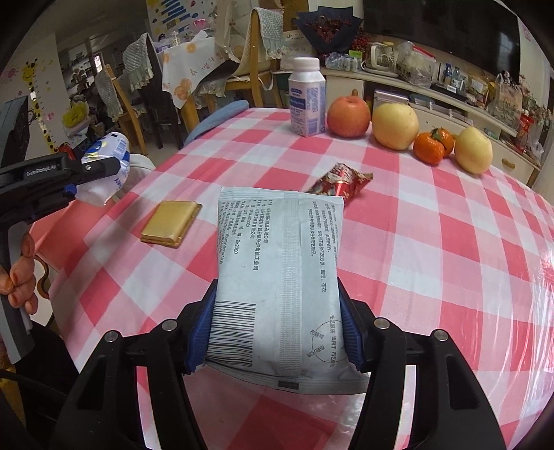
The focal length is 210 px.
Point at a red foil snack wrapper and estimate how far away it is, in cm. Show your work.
Location: (345, 181)
Opposite edges: (328, 171), (353, 197)
Span in pixels = sqrt((353 - 328)**2 + (197 - 171)**2) = 36 px
True span ~ 3.7 cm
Depth = focal length * true span / span in pixels = 210 * 3.7 / 36 = 21.6 cm
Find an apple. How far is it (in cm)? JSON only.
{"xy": [349, 116], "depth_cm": 28.8}
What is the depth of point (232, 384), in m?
0.114
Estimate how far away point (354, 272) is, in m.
0.165
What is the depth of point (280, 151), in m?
0.304
